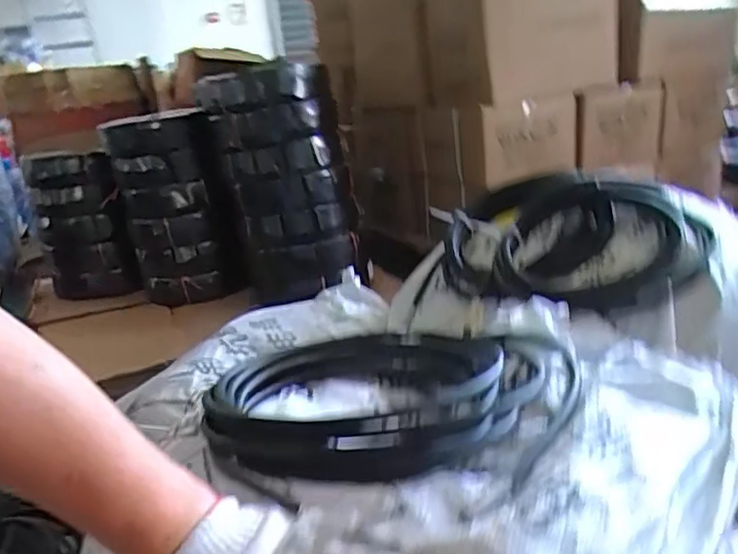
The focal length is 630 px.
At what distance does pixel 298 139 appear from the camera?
1825 mm

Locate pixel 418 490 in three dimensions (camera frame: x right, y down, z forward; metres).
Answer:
(0.037, 0.159, 0.471)

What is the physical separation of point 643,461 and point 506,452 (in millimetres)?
104

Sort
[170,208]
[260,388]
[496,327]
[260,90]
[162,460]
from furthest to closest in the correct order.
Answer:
[170,208], [260,90], [496,327], [260,388], [162,460]

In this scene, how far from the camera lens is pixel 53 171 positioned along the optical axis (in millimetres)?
2096

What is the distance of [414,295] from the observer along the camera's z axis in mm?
1087

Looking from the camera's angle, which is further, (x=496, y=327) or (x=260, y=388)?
(x=496, y=327)

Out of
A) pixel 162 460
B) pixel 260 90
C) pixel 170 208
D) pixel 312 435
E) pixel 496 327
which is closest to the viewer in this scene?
pixel 162 460

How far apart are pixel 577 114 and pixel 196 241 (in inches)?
49.44

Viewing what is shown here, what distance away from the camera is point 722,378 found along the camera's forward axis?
624mm

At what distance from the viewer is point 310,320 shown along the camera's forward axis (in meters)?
1.245

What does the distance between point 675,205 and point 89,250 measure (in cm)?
190.2

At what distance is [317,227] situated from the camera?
1.896m

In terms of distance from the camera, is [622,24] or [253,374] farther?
[622,24]

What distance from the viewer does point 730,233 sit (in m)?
0.907

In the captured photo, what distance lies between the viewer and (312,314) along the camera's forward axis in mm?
1262

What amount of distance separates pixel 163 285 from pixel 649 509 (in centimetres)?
189.5

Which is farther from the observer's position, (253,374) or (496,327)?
(496,327)

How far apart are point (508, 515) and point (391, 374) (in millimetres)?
273

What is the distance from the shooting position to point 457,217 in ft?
3.511

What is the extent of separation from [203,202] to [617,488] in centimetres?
168.5

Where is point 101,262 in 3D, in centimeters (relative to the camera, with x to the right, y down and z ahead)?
(-92.9, -4.9, 220.0)

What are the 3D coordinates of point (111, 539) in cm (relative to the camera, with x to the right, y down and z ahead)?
(-15.4, 15.7, 37.9)
